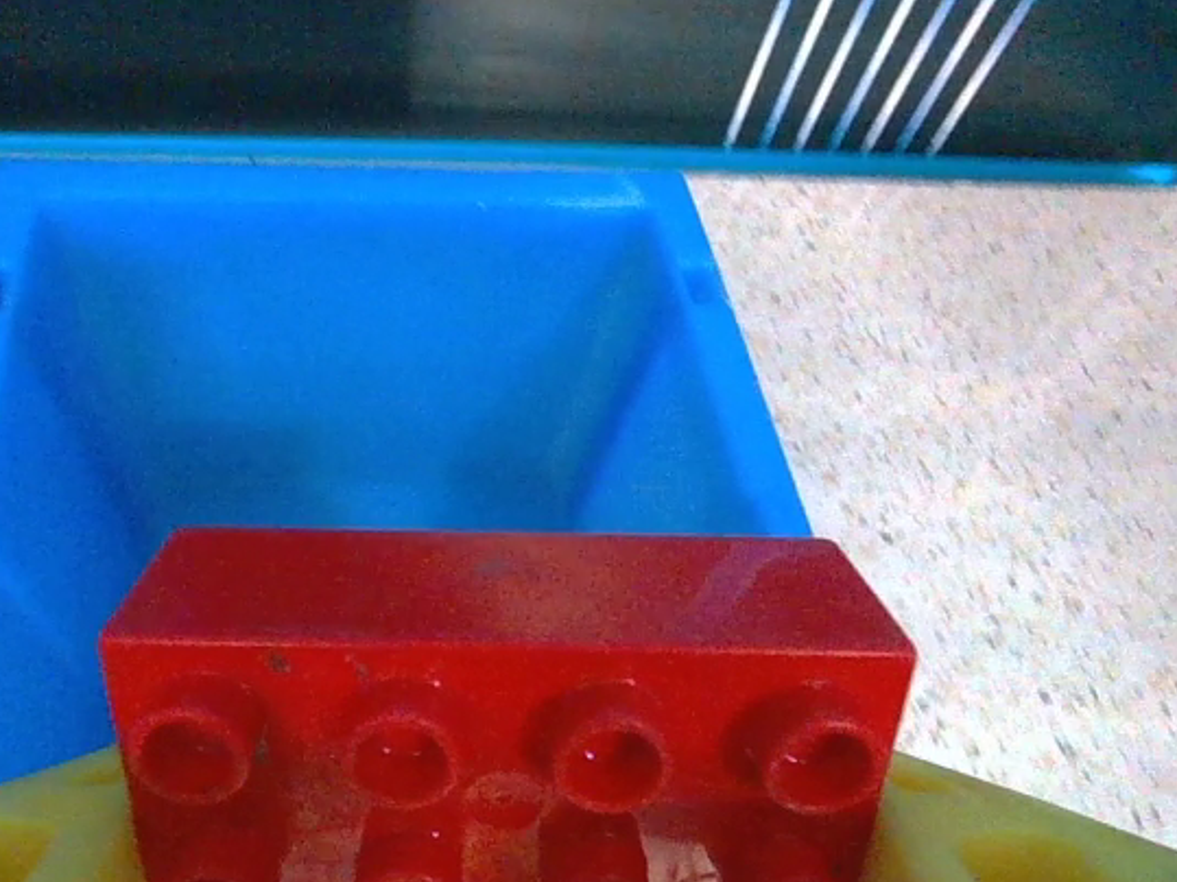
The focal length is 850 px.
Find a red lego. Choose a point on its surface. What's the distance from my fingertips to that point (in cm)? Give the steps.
Where the fingertips would meet: pixel (502, 791), depth ≈ 9.3 cm
Red lego: pixel (411, 736), depth ≈ 6.9 cm
Forward = object depth - fingertip depth = 6.9 - 9.3 = -2.4 cm
Right of the fingertips ≈ -0.8 cm
Down from the fingertips ≈ -1.3 cm
Total distance = √(forward² + right² + down²) = √((-2.4)² + (-0.8)² + (-1.3)²) = 2.8 cm
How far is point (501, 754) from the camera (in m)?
0.071
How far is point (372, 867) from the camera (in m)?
0.072
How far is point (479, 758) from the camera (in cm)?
7.1
